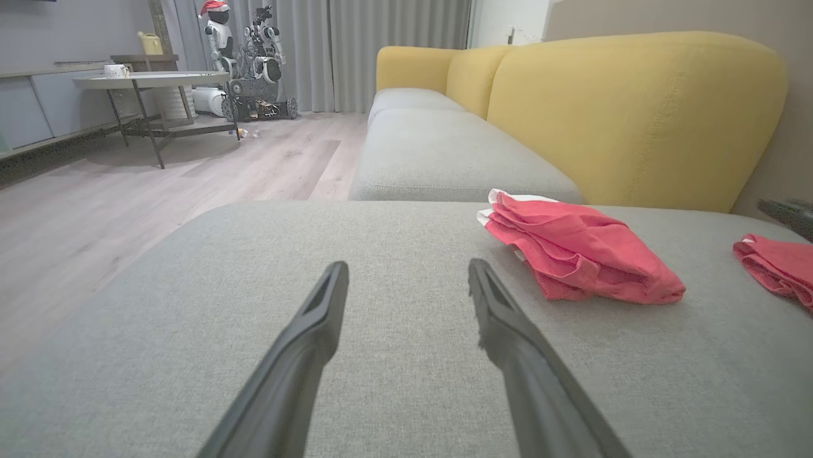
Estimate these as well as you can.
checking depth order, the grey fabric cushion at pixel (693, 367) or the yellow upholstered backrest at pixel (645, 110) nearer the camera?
the grey fabric cushion
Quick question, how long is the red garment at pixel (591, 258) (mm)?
156 millimetres
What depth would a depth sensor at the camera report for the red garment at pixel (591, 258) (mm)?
276 millimetres
